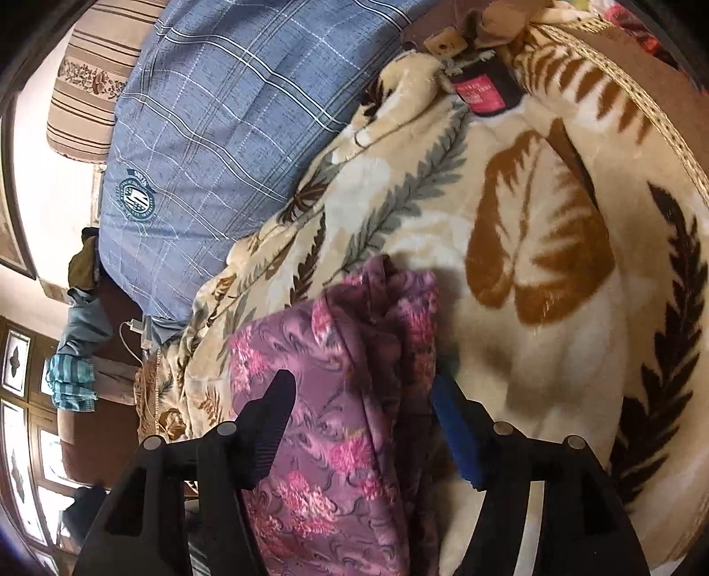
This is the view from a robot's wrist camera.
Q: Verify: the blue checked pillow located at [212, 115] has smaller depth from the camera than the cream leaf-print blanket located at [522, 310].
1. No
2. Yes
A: 1
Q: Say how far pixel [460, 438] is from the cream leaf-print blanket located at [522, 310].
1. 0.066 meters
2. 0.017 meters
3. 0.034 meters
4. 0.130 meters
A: 1
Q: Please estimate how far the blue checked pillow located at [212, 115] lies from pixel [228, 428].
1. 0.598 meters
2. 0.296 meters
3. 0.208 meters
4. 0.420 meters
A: 4
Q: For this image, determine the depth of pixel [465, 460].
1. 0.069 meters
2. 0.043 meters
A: 1
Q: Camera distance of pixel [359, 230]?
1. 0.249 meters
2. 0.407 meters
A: 1
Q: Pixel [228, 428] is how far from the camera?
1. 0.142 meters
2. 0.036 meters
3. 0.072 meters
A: 3
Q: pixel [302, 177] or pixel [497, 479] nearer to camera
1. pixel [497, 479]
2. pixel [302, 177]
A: 1
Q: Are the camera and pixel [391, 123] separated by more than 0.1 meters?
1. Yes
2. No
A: 1
